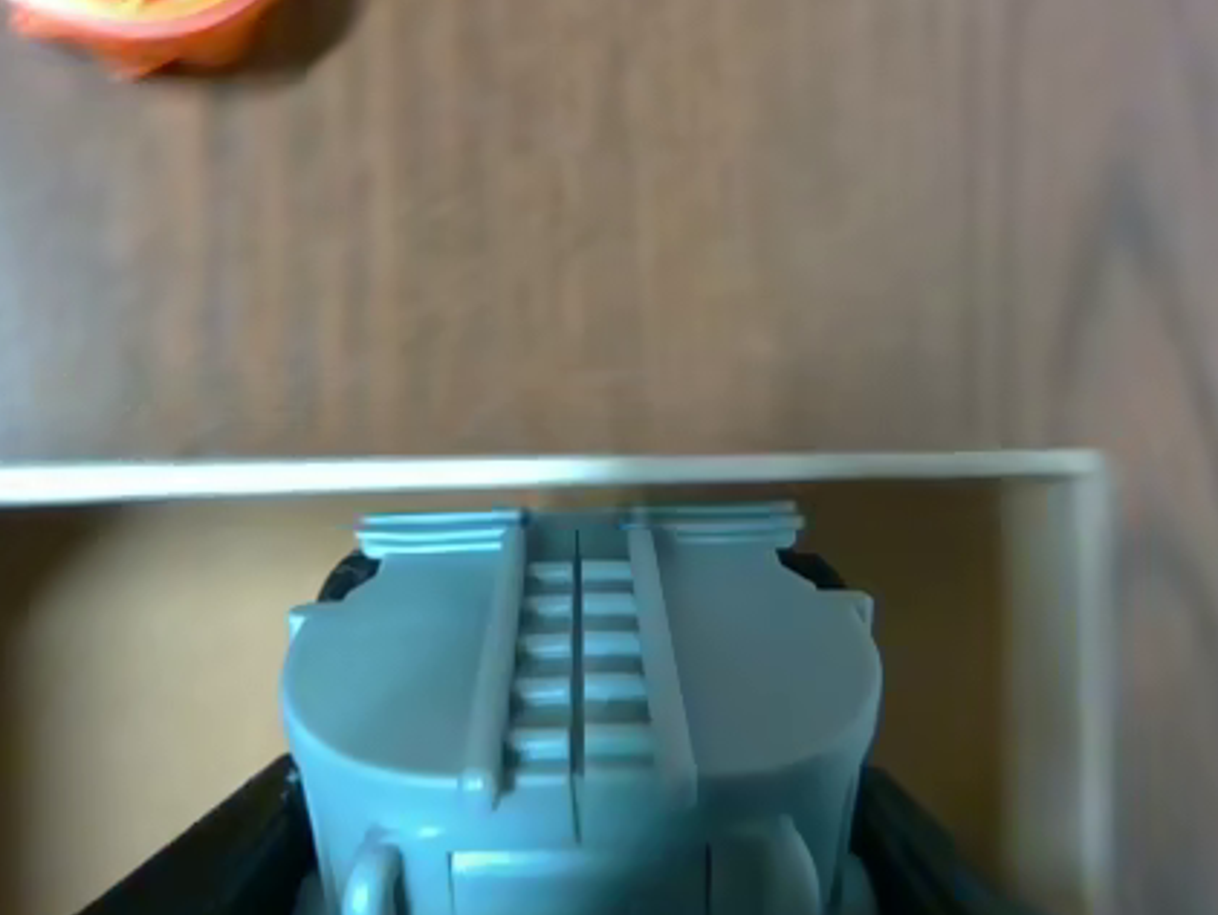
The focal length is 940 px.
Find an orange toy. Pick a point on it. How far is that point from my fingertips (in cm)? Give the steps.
Where the fingertips would meet: at (573, 836), depth ≈ 9.5 cm
Orange toy: at (151, 18), depth ≈ 14.3 cm
Forward = object depth - fingertip depth = 14.3 - 9.5 = 4.8 cm
Right of the fingertips ≈ -6.5 cm
Down from the fingertips ≈ -10.8 cm
Straight-line distance = √(forward² + right² + down²) = √(4.8² + (-6.5)² + (-10.8)²) = 13.5 cm
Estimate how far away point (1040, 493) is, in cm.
24.2
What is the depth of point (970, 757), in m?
0.236
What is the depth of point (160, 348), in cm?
16.7
